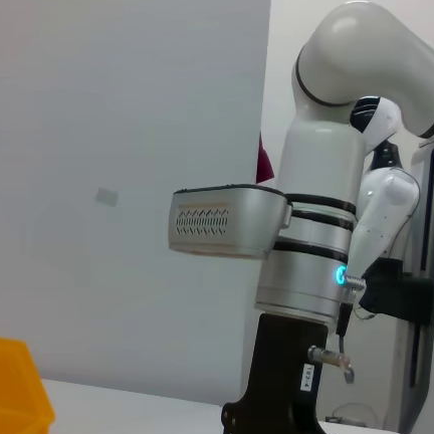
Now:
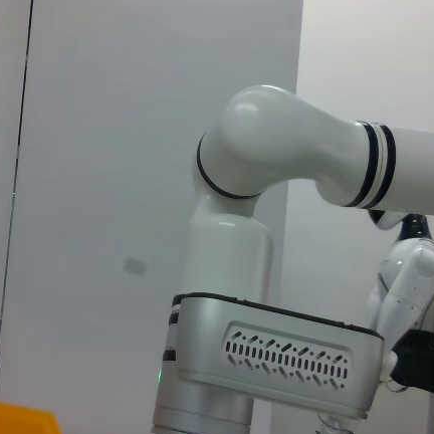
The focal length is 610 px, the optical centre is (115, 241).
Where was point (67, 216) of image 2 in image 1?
[35, 146]
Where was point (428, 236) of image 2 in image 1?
[399, 165]
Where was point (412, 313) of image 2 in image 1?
[381, 242]
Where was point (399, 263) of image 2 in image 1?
[370, 193]
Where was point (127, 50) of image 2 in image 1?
out of view
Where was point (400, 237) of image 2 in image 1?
[371, 167]
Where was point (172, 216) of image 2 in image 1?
[144, 143]
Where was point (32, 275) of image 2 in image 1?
[1, 208]
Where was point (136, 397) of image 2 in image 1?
[110, 327]
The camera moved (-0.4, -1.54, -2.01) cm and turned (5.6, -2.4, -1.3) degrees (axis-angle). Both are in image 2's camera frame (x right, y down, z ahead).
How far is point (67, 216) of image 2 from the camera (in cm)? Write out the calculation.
Match in image 1: (35, 146)
Lens distortion: small
With the camera's turn undone = (35, 146) rotated by (-5.6, 2.4, 1.3) degrees = (63, 205)
Shift in y = 205 - 216 = -11 px
Pixels from centre = 205 - 241 = -36 px
Depth = (focal length · move down - pixels from centre · move ahead) / shift = (610 · (-1.54) - (-36) · (-2.01)) / (-11) = (-939.4 - 72.36) / (-11) = -1011.76 / (-11) = 92.0 cm
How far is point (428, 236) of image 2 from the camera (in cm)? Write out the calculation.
Match in image 1: (399, 165)
Lens distortion: too large to triangulate
Depth by eye ≈ 204.8 cm
